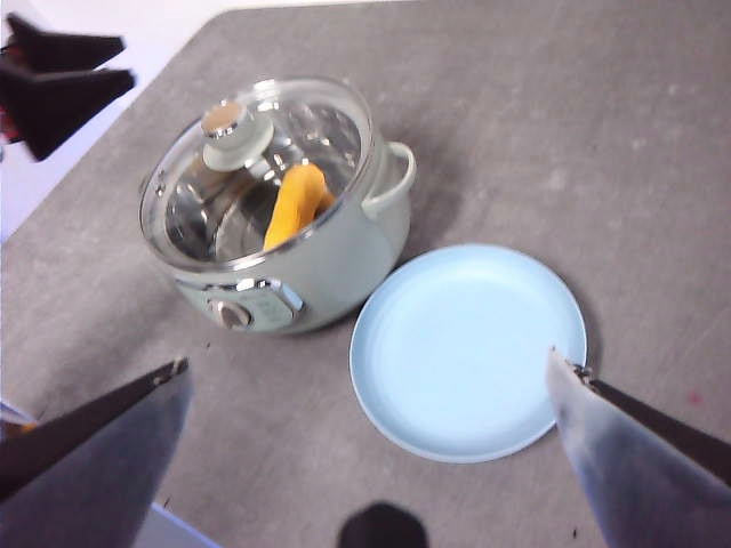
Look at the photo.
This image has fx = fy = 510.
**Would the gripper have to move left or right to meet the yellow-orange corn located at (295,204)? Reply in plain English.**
I'm going with left.

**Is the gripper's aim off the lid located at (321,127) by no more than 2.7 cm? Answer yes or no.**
no

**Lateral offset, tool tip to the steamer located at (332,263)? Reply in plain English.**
Just about 3.5 cm left.

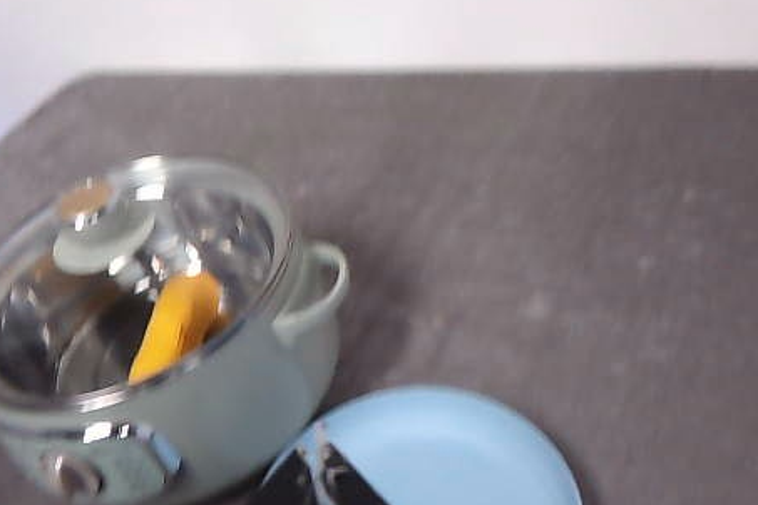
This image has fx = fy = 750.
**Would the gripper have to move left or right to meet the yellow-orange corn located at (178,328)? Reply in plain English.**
I'm going with left.

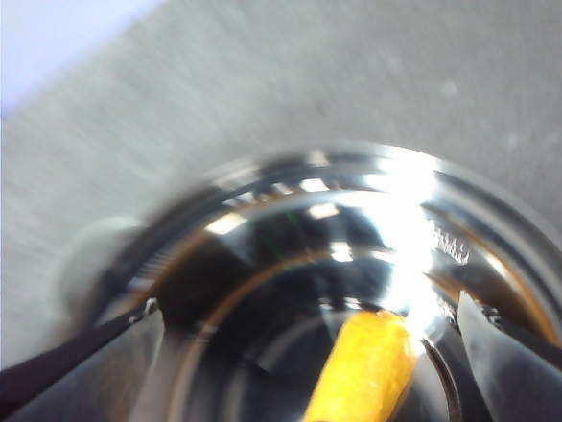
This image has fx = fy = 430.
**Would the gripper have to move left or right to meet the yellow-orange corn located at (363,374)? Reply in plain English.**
I'm going with right.

